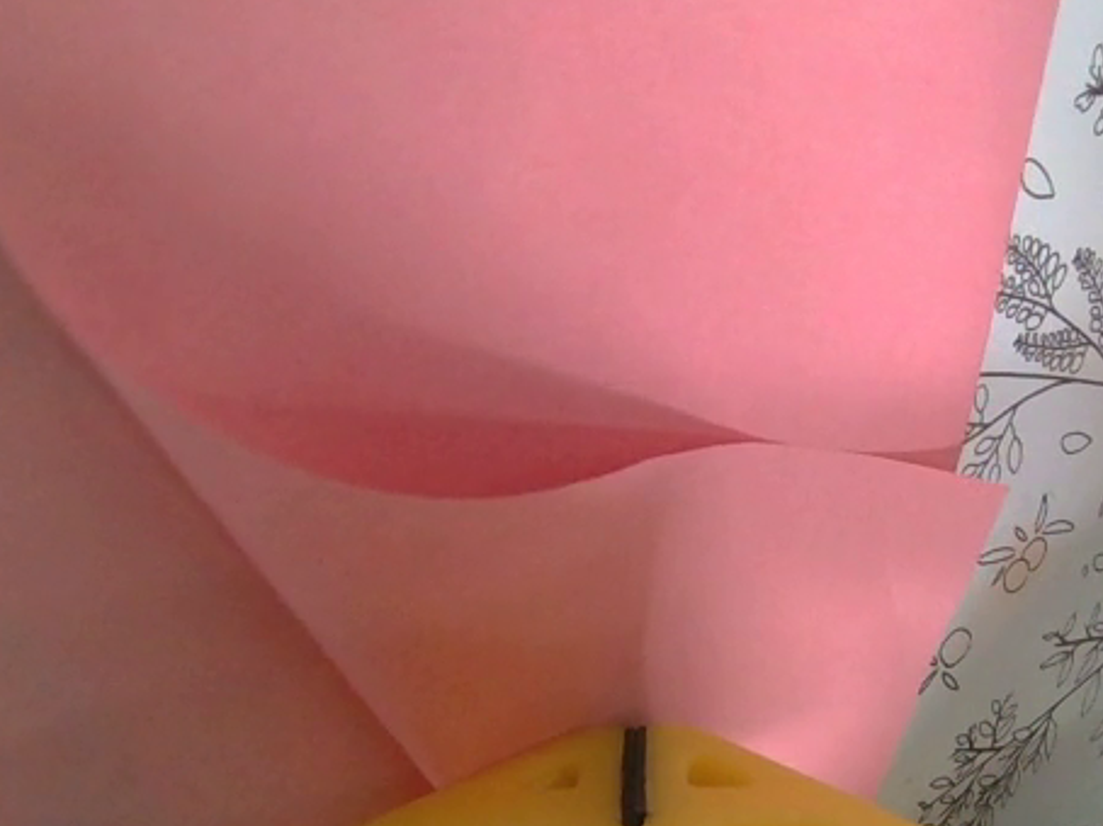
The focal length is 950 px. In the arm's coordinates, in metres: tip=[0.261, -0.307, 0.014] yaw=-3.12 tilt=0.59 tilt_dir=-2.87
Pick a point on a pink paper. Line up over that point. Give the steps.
Pink paper: at (484, 134)
Going straight down, the gripper lands at: (621, 762)
Error right in the image ≈ -0.011 m
Error up in the image ≈ 0.060 m
Image right, in the arm's axes = (cos(yaw), sin(yaw)) = (cos(-3.12), sin(-3.12)) = (-1.000, -0.022)
Image up, in the arm's axes = (-sin(yaw), cos(yaw)) = (0.022, -1.000)
Move = error right × image right + error up × image up = -0.011 × (-1.000, -0.022) + 0.060 × (0.022, -1.000) = (0.012, -0.060) m
Goal = tip + move = (0.261, -0.307) + (0.012, -0.060) = (0.273, -0.367) m
Length of the move = √(0.012² + (-0.060)²) = 0.061 m
Lined up to begin with (within 0.02 m)? 0.061 ≥ 0.02, so no
